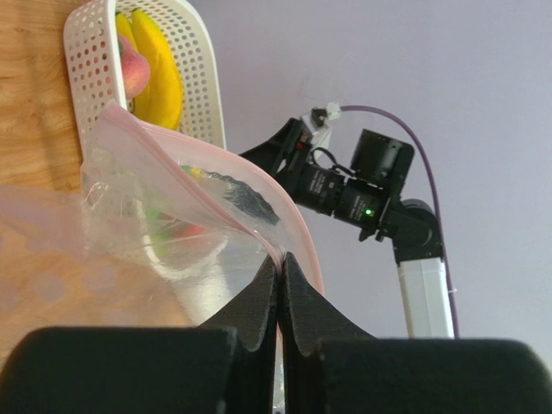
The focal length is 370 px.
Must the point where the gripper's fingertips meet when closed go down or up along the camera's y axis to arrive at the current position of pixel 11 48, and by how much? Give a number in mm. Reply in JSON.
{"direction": "up", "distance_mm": 171}

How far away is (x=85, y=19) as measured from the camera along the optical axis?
1.256 ft

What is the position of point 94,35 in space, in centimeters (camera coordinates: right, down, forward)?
(-18.2, -17.1, 37.5)

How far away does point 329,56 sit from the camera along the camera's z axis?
2.100ft

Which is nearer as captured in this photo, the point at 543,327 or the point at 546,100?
the point at 546,100

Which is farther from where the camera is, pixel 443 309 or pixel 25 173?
pixel 443 309

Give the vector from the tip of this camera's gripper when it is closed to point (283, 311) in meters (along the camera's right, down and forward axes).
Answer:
(0.000, 0.006, -0.056)

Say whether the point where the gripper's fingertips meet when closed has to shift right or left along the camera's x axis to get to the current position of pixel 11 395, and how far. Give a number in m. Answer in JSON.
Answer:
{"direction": "left", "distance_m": 0.023}

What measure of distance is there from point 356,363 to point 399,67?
2.176 ft

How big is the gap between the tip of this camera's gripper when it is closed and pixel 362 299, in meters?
0.672

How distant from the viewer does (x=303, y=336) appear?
0.234ft

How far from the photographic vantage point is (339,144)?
682mm

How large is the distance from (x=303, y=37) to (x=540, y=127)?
0.415m

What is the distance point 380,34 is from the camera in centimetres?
60.8

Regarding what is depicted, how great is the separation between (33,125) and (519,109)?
0.671 metres

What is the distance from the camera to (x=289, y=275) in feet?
0.377

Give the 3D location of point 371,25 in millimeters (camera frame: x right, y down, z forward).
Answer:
(156, -298, 607)

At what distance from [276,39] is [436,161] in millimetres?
351

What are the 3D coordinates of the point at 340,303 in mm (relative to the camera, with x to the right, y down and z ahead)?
(138, 205, 787)

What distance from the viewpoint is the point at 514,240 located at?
25.59 inches

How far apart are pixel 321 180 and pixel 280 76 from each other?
291 millimetres

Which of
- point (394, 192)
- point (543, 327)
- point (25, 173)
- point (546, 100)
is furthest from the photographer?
point (543, 327)

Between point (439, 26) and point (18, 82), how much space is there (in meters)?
0.575

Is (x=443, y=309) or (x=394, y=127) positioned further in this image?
(x=394, y=127)

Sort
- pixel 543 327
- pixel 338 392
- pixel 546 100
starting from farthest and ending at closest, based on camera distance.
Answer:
pixel 543 327 > pixel 546 100 > pixel 338 392

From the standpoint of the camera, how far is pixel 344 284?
77.4cm

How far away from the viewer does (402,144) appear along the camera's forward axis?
17.45 inches
